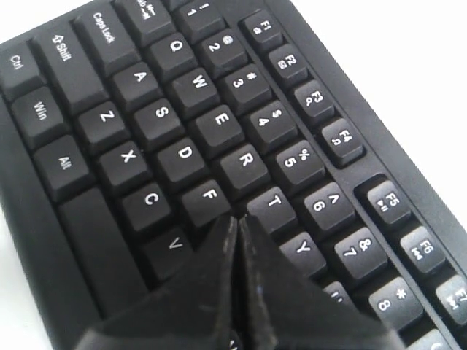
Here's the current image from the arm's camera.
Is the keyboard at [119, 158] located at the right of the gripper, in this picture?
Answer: nope
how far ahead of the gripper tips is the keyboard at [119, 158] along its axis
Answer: 25 millimetres
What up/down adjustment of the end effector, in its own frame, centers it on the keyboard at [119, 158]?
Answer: 27 millimetres up
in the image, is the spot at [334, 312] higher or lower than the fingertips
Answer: lower
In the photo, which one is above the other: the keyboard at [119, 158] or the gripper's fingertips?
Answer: the keyboard at [119, 158]
